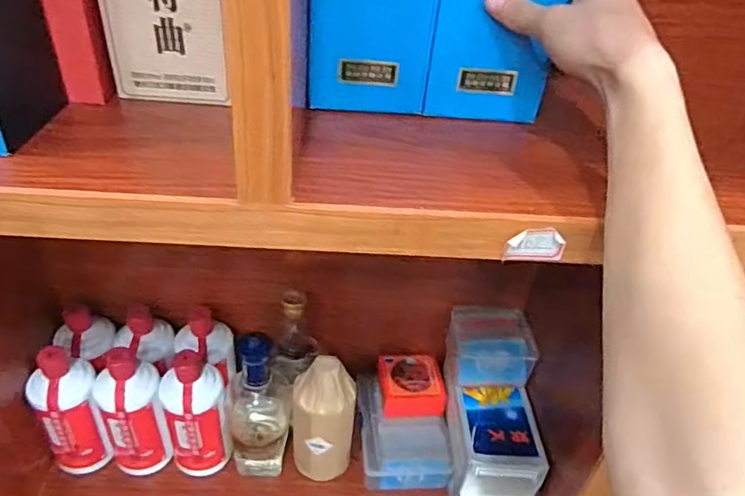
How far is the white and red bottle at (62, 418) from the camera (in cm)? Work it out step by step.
Edges: (51, 345), (79, 476)
Actual size ≈ 17.1 cm
Apparent size = √((79 − 51)² + (476 − 345)²) = 134 px
Focal length ≈ 550 px
Distance from the camera = focal length × actual size / apparent size = 550 × 17.1 / 134 = 70.2 cm
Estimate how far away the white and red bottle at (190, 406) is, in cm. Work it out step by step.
Edges: (183, 351), (211, 476)
Actual size ≈ 16.5 cm
Apparent size = √((211 − 183)² + (476 − 351)²) = 128 px
Distance from the camera = focal length × actual size / apparent size = 550 × 16.5 / 128 = 70.9 cm
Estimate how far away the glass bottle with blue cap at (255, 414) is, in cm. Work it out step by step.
Edges: (259, 333), (259, 477)
Actual size ≈ 18.4 cm
Apparent size = 477 − 333 = 144 px
Distance from the camera = focal length × actual size / apparent size = 550 × 18.4 / 144 = 70.3 cm
